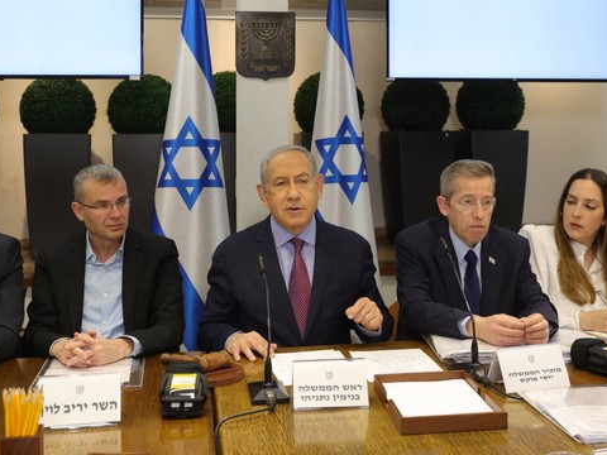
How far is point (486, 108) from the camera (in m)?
4.145
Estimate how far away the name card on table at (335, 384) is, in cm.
169.5
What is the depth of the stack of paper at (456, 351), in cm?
210.5
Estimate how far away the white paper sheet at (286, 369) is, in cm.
208.6
